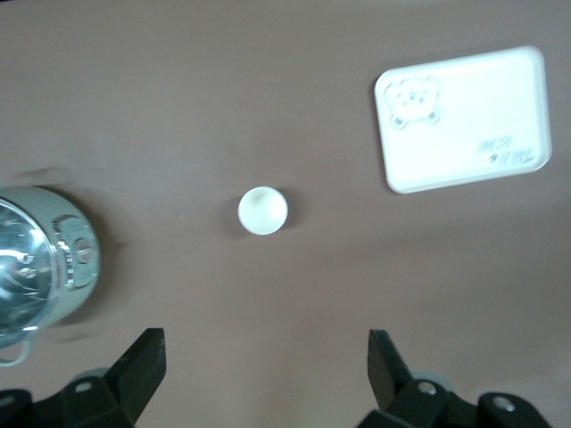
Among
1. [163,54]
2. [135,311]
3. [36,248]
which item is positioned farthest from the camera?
[135,311]

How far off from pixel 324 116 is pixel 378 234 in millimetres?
240

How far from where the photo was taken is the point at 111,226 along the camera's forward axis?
633 mm

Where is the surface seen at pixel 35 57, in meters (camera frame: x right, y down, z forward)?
(-0.443, -0.281, 0.601)

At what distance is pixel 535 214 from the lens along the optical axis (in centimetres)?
65.5

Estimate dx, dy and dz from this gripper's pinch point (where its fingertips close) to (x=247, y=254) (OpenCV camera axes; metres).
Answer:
(-0.066, 0.006, 0.482)

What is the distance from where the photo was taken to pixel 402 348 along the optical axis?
671mm

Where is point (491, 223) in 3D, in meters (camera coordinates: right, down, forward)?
(0.386, 0.010, 0.654)

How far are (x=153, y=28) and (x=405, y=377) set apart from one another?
2.234 ft

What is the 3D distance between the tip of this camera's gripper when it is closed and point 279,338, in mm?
526

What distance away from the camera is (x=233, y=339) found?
660 mm

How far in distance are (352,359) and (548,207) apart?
475mm

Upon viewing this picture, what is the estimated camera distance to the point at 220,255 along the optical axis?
0.645 m

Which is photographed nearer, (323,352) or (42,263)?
(42,263)

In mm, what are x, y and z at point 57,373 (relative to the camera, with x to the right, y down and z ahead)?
(-441, 297, 655)

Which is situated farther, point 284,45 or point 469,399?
point 469,399

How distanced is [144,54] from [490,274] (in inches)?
29.87

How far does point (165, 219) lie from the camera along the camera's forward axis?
0.636 metres

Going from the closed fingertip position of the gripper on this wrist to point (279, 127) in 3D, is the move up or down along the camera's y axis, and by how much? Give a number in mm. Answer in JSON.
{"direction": "up", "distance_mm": 225}

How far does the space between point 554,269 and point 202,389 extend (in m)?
0.724

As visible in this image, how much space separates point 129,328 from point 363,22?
0.709 metres

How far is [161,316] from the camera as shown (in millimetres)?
652

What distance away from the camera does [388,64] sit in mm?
621

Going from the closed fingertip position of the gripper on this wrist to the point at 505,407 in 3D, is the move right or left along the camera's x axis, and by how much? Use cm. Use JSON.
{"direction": "right", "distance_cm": 6.9}

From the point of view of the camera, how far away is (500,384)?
684mm

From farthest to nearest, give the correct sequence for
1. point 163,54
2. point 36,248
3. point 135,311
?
point 135,311 > point 163,54 > point 36,248

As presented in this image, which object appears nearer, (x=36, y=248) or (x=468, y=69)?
(x=36, y=248)
